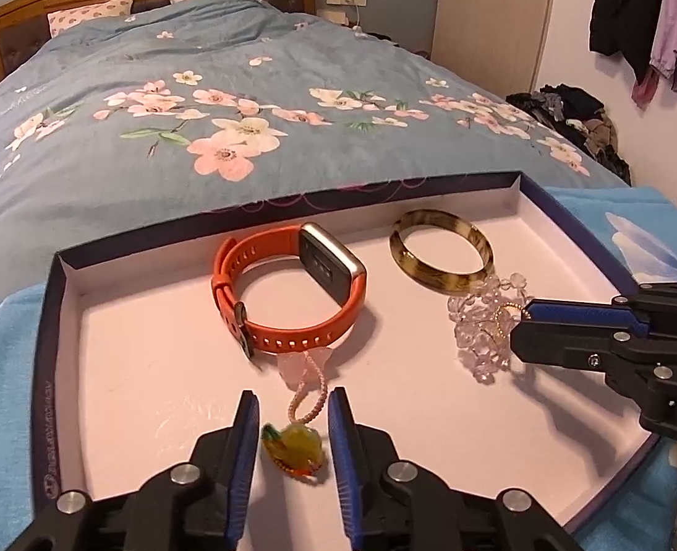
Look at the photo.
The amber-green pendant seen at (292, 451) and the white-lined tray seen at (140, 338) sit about 0.089 m from each other.
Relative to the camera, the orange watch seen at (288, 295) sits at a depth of 0.181 m.
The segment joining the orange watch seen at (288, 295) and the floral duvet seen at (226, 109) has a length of 0.426 m.
